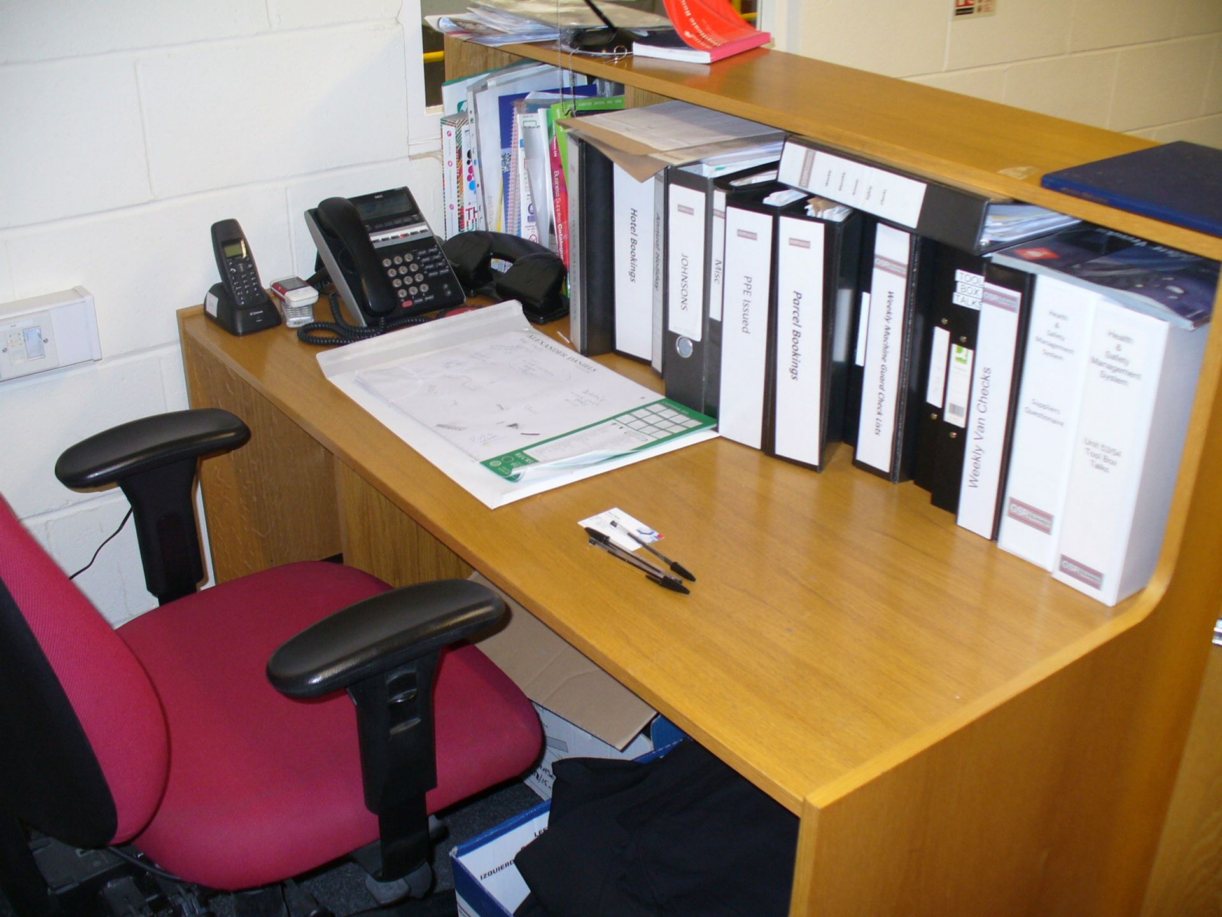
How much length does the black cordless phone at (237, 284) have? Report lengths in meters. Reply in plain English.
Around 0.16 m long.
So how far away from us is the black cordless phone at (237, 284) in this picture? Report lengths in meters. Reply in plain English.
2.41 m or so.
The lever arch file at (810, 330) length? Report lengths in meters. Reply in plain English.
It's 0.30 m long.
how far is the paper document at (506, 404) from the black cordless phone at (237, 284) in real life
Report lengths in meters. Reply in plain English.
My estimate is 0.48 m.
